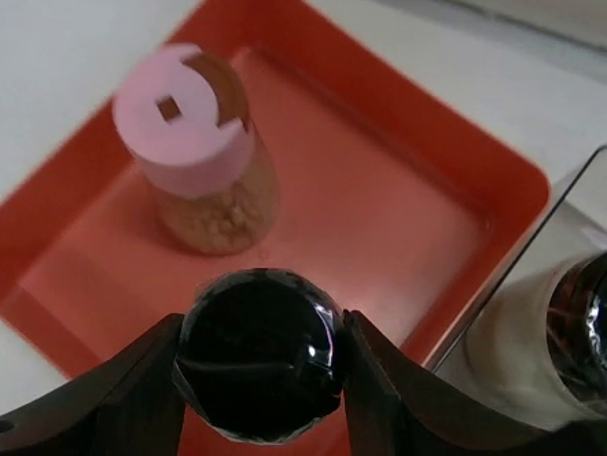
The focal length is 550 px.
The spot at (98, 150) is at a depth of 26 centimetres.
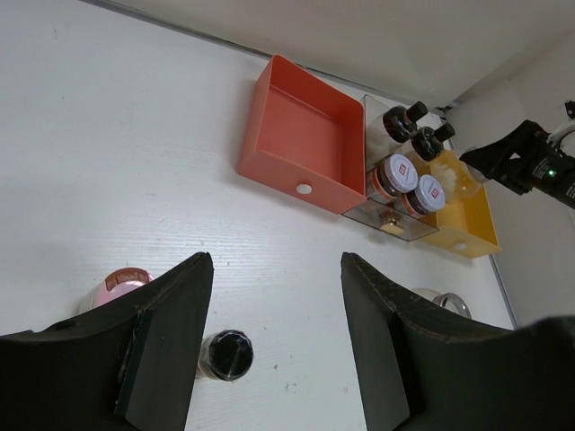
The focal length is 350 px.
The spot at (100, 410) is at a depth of 7 centimetres.
